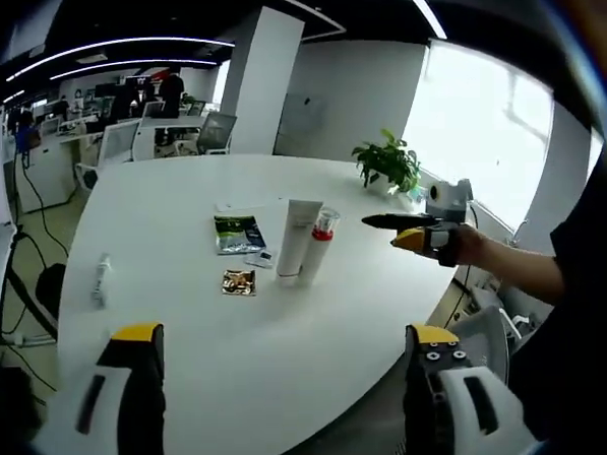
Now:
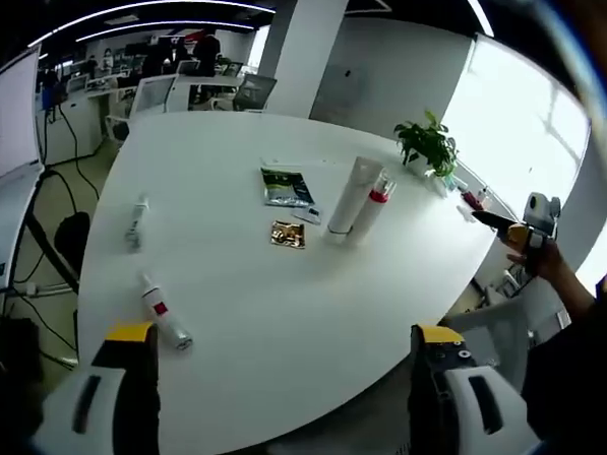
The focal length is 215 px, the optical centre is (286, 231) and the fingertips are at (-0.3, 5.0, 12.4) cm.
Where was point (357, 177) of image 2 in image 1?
[293, 221]
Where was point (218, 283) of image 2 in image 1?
[175, 336]
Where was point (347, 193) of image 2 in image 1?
[287, 237]
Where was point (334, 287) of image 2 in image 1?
[286, 330]
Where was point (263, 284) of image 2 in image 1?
[217, 334]
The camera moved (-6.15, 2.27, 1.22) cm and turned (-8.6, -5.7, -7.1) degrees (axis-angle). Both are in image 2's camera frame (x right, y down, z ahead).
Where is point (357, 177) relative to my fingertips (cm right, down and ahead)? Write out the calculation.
In image 1: (293, 221)
Lens distortion: too large to triangulate
Estimated depth ≈ 31.9 cm
Right of the camera ≈ 11.2 cm
Down from the camera ≈ -8.6 cm
Offset = (right, down, depth) - fingertips = (11.2, -8.6, 31.9) - (-0.3, 5.0, 12.4) = (11.5, -13.6, 19.5) cm
Between the fingers? no
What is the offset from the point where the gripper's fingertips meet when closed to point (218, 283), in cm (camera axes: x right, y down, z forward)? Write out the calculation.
In image 1: (175, 336)
Lens distortion: too large to triangulate
Estimated depth ≈ 30.1 cm
Right of the camera ≈ -10.2 cm
Down from the camera ≈ 7.8 cm
Offset = (right, down, depth) - fingertips = (-10.2, 7.8, 30.1) - (-0.3, 5.0, 12.4) = (-9.9, 2.8, 17.7) cm
Between the fingers? no
